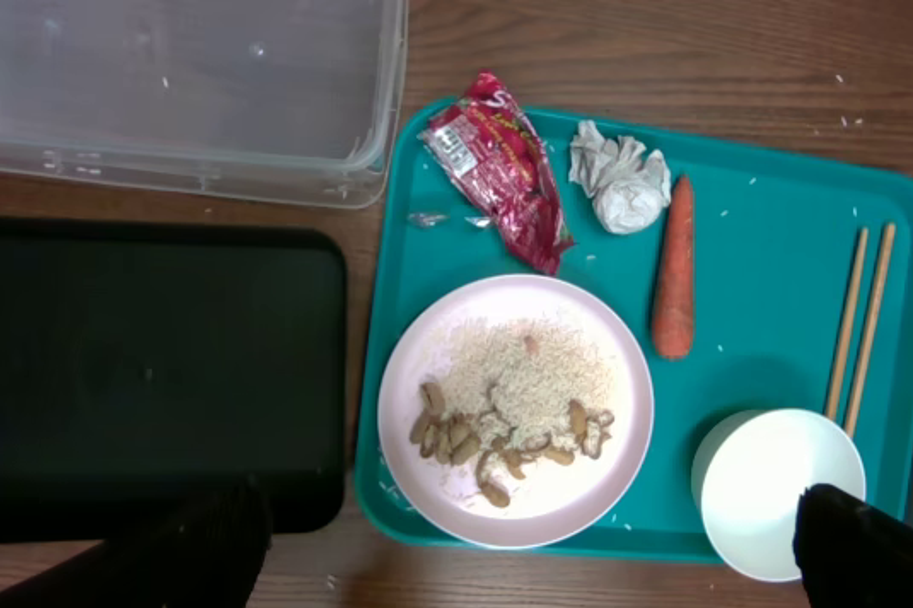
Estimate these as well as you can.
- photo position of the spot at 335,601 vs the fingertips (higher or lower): Lower
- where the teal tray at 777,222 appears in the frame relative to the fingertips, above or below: Above
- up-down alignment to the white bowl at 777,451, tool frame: 8 inches down
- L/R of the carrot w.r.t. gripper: Right
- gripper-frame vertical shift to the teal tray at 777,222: 2 inches down
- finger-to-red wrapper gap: 12 inches
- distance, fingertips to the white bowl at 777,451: 14 inches
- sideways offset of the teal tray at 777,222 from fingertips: 7 inches to the right
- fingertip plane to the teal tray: 13 inches
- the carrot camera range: 15 inches
